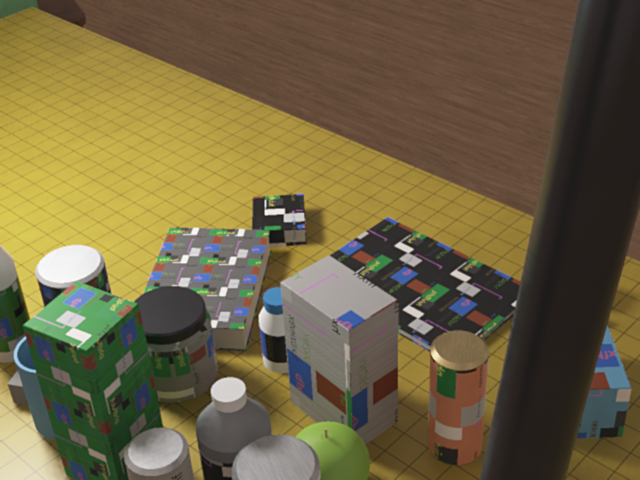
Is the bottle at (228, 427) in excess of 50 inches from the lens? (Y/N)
N.
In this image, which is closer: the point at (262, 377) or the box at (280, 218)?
The point at (262, 377).
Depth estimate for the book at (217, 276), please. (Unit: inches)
About 45.9 inches.
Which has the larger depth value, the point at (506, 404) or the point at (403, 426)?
The point at (403, 426).
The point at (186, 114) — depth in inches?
About 61.5 inches.
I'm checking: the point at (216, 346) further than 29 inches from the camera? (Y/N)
Y.
